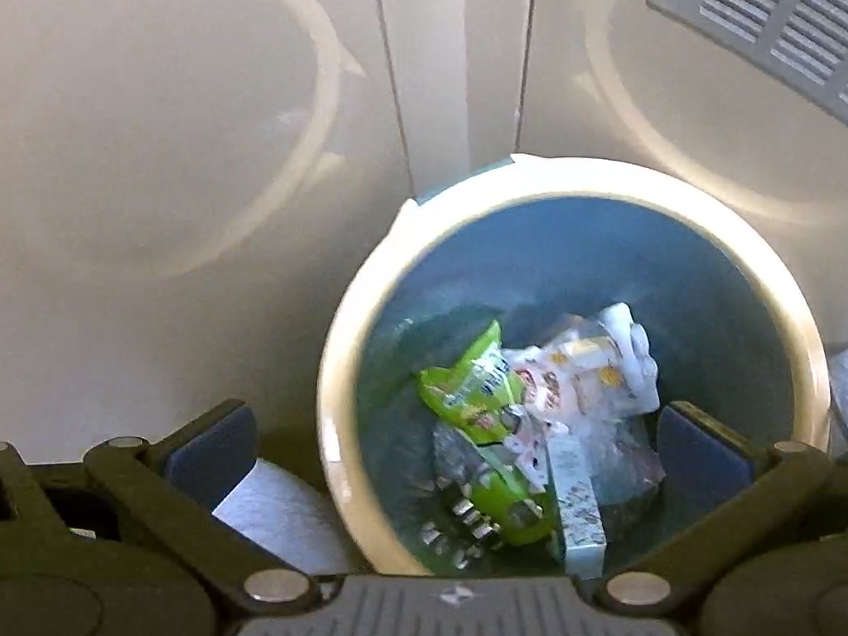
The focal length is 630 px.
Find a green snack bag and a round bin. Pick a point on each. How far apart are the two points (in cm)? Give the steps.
Green snack bag: pixel (468, 394), depth ≈ 45.3 cm
Round bin: pixel (532, 241), depth ≈ 41.0 cm
Offset in the image plane ≈ 11.9 cm
Depth offset = 45.3 - 41.0 = 4.3 cm
Straight-line distance = √(offset in the image plane² + depth offset²) = √(11.9² + 4.3²) = 12.7 cm
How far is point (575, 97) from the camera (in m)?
0.37
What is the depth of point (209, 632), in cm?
5.0
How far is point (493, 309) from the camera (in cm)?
48.1
